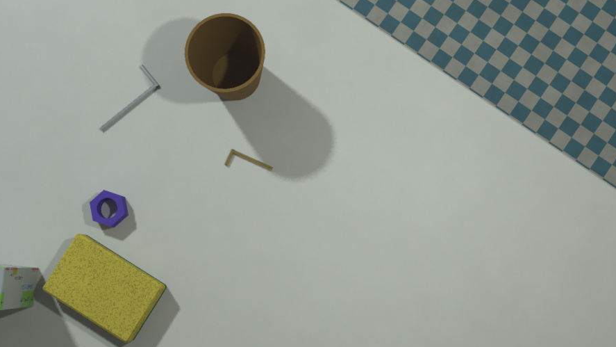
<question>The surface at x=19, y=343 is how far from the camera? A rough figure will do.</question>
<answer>around 856 mm</answer>
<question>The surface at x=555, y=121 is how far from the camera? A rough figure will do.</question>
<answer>around 1613 mm</answer>
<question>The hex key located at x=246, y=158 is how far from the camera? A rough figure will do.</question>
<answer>around 869 mm</answer>
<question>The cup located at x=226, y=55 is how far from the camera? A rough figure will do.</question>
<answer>around 881 mm</answer>
